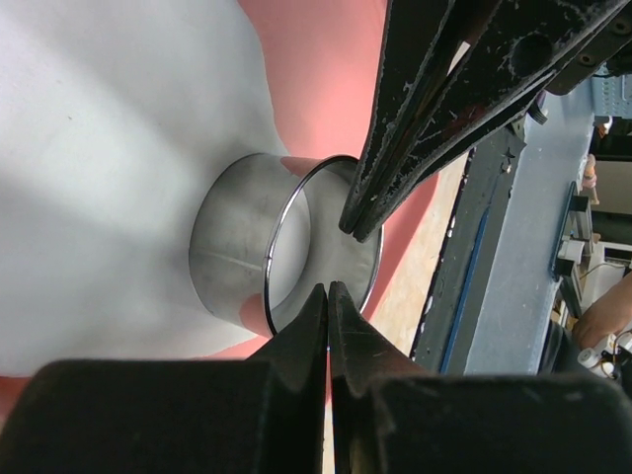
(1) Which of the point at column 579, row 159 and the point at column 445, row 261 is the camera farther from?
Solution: point at column 579, row 159
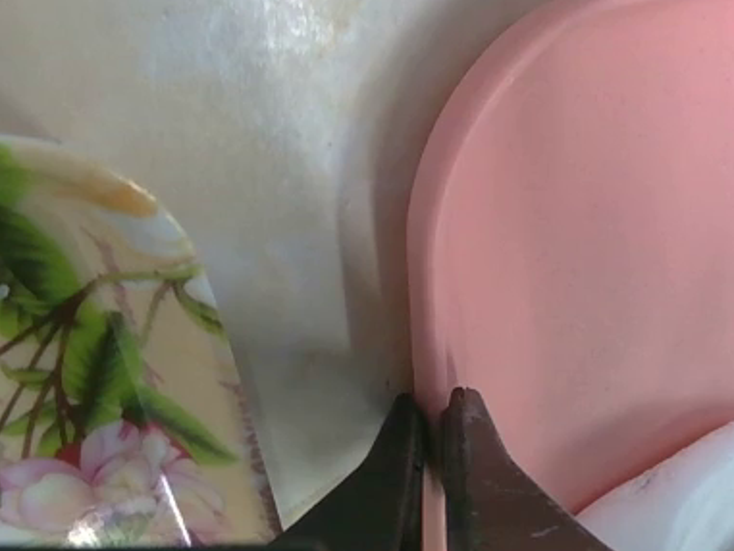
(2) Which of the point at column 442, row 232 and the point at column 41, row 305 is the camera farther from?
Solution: point at column 442, row 232
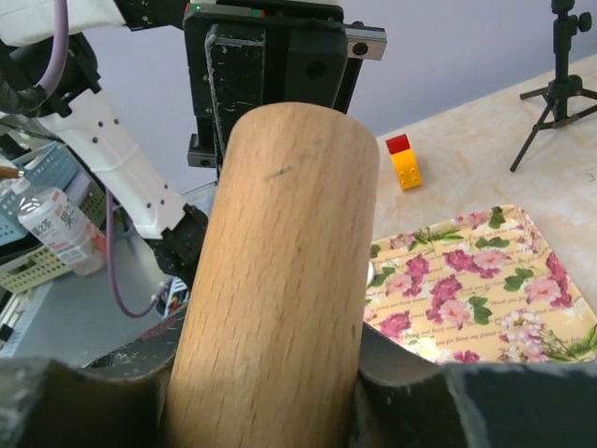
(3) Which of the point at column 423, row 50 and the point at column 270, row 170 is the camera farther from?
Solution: point at column 423, row 50
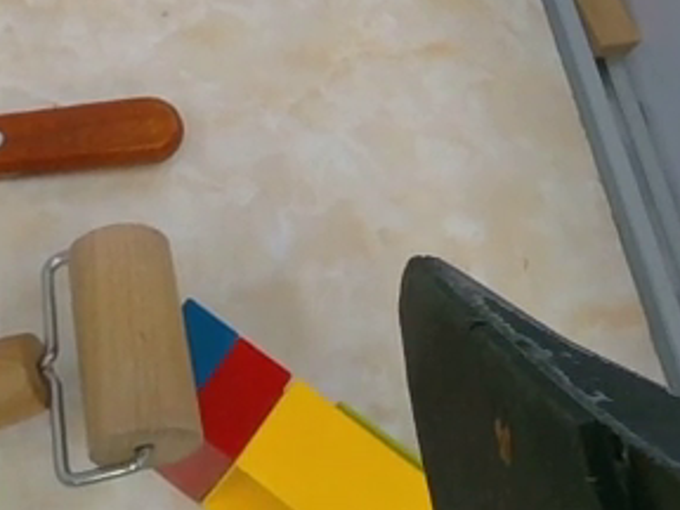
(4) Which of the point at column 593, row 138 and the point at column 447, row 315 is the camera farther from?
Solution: point at column 593, row 138
